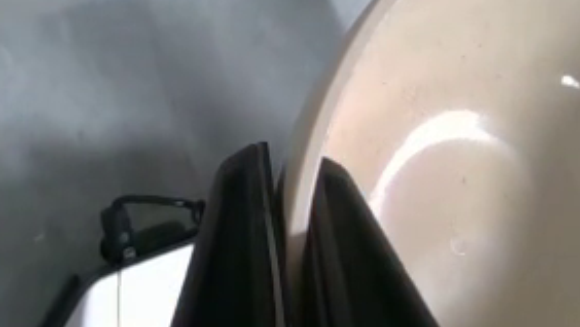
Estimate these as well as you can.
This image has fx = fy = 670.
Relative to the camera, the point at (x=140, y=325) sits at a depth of 0.499 meters.
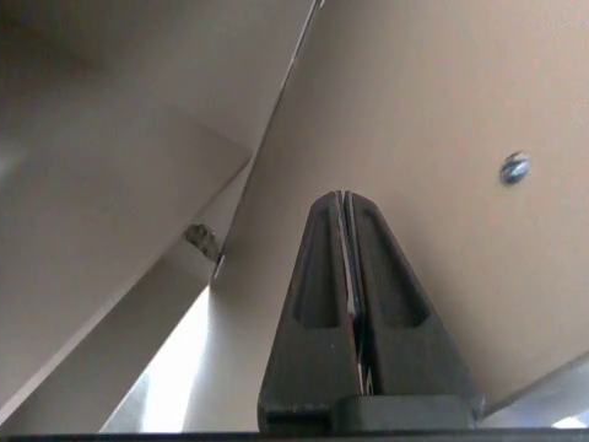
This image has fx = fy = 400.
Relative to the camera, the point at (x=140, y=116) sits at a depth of 0.452 meters.
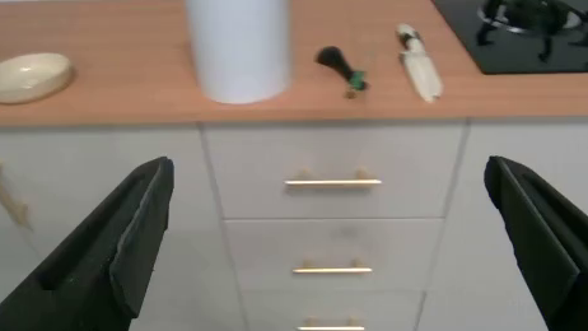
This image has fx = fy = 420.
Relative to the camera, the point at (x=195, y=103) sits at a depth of 0.578 meters.
